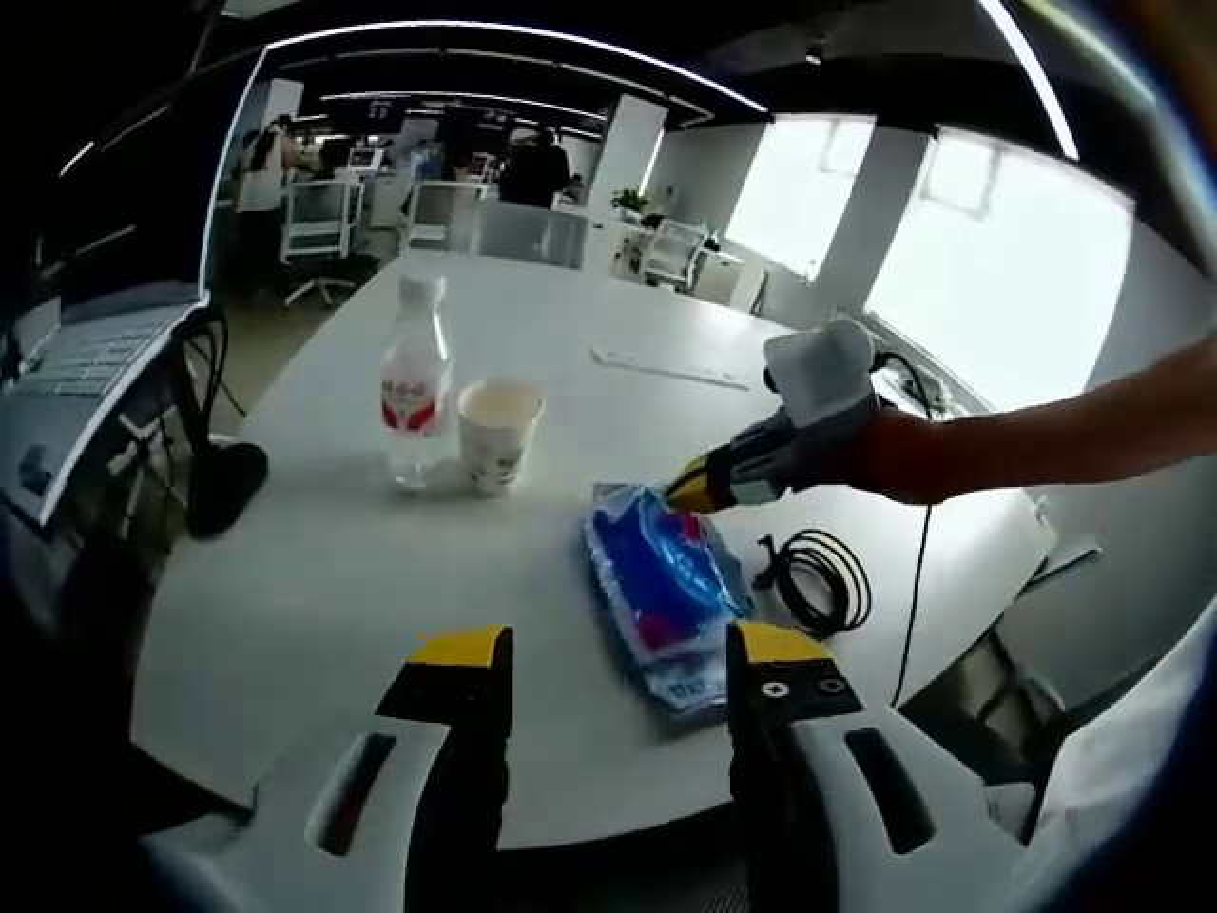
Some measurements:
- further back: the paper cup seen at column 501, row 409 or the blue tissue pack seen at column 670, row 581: the paper cup
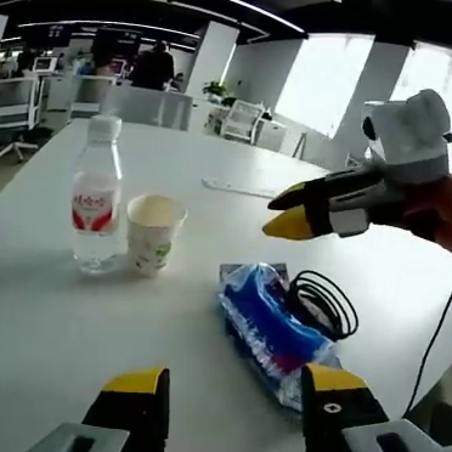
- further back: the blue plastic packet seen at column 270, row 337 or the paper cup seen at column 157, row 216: the paper cup
